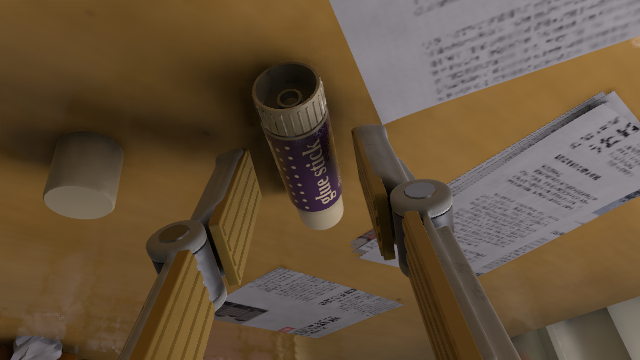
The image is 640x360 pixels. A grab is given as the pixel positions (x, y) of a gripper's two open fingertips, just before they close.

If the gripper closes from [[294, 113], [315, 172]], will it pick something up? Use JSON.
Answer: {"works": false, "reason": "too_narrow"}

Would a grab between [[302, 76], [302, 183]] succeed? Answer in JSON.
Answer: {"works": false, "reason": "too_narrow"}

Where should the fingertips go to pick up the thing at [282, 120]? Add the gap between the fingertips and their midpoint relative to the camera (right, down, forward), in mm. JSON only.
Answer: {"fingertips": [[252, 157], [360, 137]], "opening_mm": 47, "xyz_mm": [-6, -14, 194]}

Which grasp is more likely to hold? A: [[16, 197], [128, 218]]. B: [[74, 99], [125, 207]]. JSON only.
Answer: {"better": "B", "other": "misses"}

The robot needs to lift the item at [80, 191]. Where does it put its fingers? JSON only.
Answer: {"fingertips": [[21, 148], [148, 173]]}

